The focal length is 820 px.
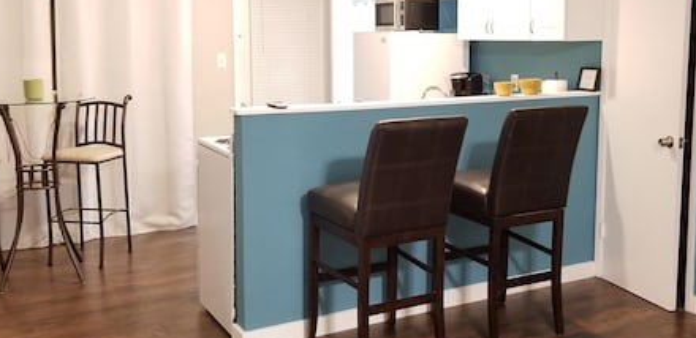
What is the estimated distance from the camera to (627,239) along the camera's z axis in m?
4.37

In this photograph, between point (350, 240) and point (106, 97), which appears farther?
point (106, 97)

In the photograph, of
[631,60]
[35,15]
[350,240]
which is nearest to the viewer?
[350,240]

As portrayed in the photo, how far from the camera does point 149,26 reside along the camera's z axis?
5660mm

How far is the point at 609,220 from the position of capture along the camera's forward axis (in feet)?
14.8

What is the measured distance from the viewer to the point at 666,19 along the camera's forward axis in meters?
3.94

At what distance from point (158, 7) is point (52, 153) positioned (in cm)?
141

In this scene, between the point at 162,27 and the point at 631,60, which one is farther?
the point at 162,27

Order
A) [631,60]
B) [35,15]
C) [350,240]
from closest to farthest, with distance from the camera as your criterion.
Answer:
[350,240], [631,60], [35,15]

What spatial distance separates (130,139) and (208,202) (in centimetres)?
189

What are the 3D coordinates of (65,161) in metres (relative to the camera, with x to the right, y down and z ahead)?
(-1.65, -0.04, 4.92)

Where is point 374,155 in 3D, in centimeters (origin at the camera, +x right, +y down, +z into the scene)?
(10, -5, 317)

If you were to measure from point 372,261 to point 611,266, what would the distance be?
149 centimetres

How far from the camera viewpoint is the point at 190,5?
581 cm

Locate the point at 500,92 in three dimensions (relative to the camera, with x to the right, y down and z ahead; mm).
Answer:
(814, -409, 4310)

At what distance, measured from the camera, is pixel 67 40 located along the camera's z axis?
5.41 meters

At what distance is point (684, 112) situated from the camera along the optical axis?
12.9ft

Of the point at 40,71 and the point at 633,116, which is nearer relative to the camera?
the point at 633,116

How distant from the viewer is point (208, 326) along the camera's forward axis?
4.00 metres

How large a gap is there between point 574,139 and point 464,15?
5.67ft

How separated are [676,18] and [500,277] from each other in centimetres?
153

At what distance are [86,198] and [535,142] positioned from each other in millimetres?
3301

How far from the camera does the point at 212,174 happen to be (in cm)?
394
